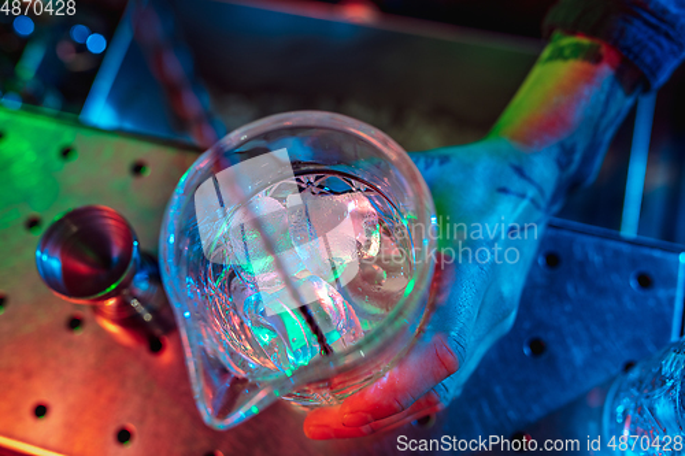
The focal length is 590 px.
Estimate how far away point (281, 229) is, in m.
0.221
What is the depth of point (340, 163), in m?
0.223
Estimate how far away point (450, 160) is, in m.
0.266
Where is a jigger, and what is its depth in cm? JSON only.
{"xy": [104, 270], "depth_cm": 24.4}
